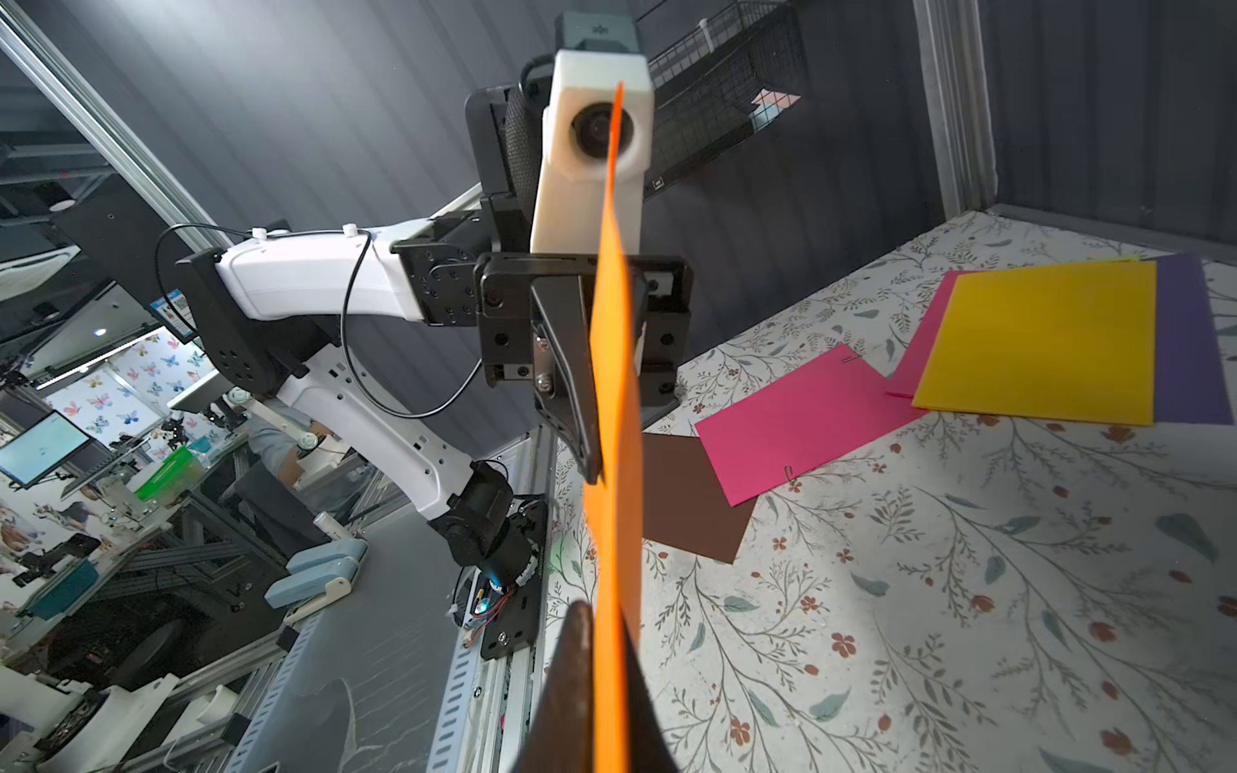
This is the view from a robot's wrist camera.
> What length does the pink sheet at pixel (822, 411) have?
My estimate is 208 millimeters.
